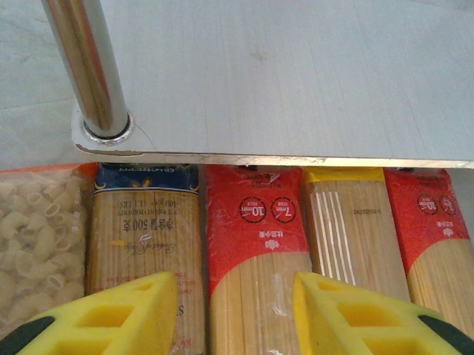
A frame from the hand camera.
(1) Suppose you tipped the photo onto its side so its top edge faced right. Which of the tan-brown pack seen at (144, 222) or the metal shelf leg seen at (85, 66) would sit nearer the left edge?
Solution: the tan-brown pack
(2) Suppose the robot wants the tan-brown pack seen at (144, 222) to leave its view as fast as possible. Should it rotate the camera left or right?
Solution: right
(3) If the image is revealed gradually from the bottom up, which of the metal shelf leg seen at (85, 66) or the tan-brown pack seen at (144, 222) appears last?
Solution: the metal shelf leg
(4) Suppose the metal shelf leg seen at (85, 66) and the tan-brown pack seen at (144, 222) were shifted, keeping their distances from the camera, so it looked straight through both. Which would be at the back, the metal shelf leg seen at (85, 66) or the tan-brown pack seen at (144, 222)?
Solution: the tan-brown pack
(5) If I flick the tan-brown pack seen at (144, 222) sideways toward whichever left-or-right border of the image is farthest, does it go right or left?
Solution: right
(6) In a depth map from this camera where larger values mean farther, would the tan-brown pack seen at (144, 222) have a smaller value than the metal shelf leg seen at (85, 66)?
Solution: no
